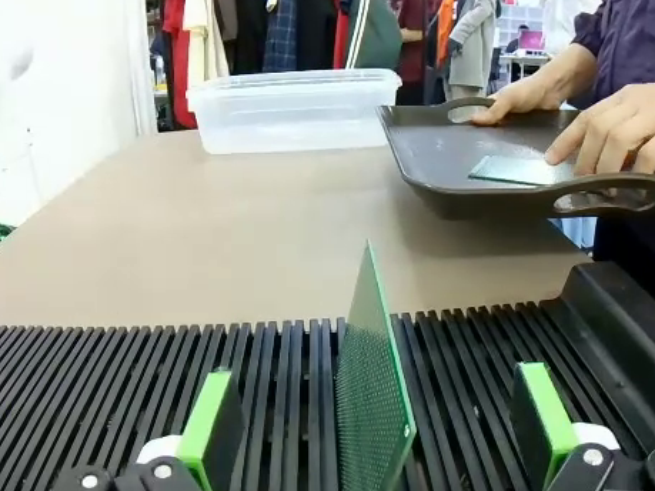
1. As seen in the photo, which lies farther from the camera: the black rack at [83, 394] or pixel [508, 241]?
Pixel [508, 241].
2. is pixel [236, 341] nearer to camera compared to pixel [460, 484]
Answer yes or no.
No.
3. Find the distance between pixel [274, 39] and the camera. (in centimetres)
About 181 centimetres.
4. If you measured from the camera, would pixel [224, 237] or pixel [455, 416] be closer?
Pixel [455, 416].
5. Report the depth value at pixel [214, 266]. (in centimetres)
About 42 centimetres.
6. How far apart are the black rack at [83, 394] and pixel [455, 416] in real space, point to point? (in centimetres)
About 19 centimetres.
